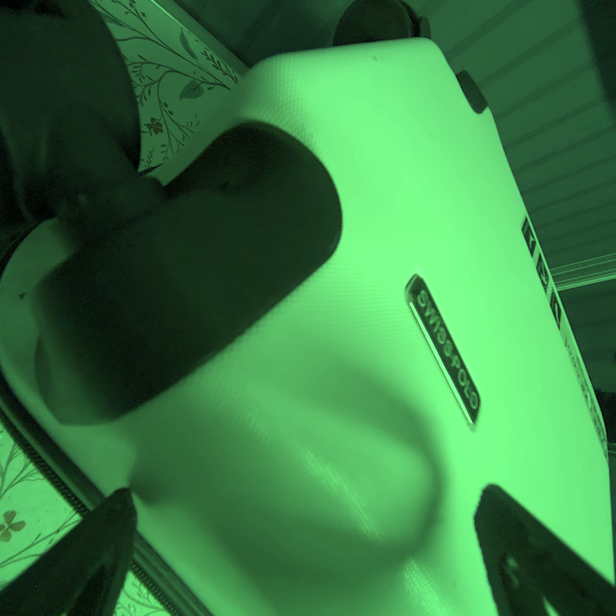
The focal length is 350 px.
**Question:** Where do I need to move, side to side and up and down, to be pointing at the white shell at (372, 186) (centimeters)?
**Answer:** 2.4cm to the right; 6.9cm up

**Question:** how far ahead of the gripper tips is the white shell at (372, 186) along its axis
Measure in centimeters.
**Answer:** ~6.1cm

